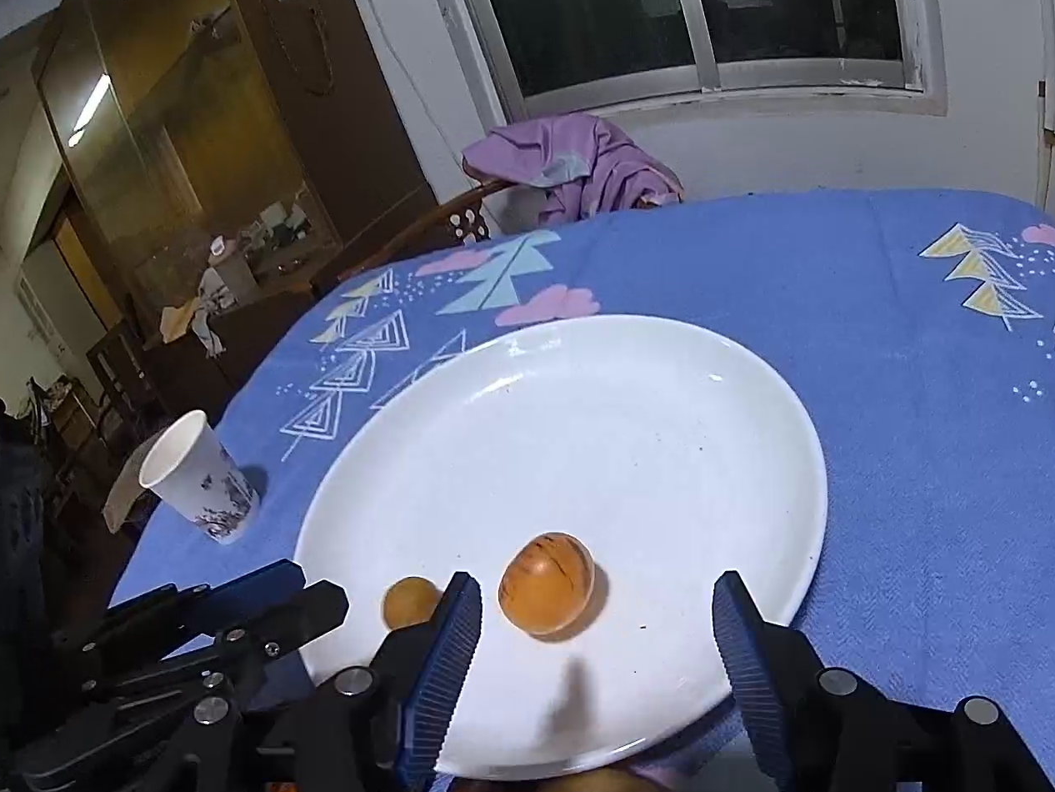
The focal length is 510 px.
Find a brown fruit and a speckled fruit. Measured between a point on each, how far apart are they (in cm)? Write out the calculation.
Brown fruit: at (411, 602), depth ≈ 20.2 cm
Speckled fruit: at (548, 585), depth ≈ 18.4 cm
Gap across the image ≈ 6.3 cm
Depth gap = 20.2 - 18.4 = 1.8 cm
Distance = sqrt(gap across the image^2 + depth gap^2) = sqrt(6.3^2 + 1.8^2) = 6.6 cm
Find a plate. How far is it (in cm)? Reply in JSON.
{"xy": [638, 418], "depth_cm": 27.8}
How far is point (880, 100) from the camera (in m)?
0.877
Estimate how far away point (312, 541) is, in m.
0.240
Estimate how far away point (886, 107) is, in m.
0.867
